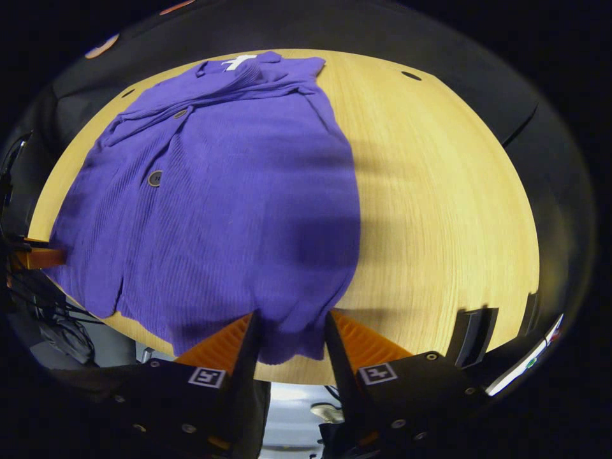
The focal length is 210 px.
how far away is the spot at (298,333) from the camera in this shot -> 0.129 meters
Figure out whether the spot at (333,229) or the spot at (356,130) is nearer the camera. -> the spot at (333,229)
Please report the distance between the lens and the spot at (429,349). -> 0.129 meters
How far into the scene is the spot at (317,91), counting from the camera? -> 0.214 meters
